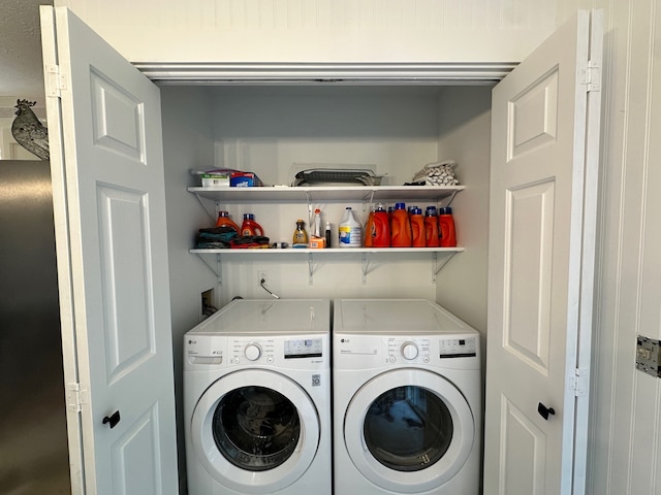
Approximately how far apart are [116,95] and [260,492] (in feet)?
5.99

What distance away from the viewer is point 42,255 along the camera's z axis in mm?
1323

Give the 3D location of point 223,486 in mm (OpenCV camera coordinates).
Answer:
(-535, 1197, 1398)

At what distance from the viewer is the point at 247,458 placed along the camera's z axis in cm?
147

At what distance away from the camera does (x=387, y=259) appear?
2.20 metres

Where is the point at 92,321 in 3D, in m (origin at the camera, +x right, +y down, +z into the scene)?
(-0.68, 0.21, 0.80)

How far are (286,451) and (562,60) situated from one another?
1.98 m

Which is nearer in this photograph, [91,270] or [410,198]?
[91,270]

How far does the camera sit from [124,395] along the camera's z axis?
929 mm

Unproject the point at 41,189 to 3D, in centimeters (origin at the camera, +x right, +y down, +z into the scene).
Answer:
(-136, -28, 132)

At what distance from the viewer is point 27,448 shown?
55.1 inches

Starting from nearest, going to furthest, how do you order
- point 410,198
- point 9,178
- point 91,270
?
point 91,270
point 9,178
point 410,198

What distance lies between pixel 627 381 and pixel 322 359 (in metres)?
1.09

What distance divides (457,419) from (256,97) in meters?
2.45

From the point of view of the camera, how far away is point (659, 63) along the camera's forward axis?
75 cm

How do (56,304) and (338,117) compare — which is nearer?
(56,304)

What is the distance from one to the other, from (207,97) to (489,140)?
1884 mm

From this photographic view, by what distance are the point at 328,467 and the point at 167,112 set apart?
2054 millimetres

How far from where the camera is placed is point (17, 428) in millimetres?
1388

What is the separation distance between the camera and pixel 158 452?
113 centimetres

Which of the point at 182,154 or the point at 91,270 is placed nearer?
the point at 91,270

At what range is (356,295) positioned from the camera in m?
2.21

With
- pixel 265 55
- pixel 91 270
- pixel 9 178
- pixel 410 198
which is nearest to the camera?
pixel 91 270
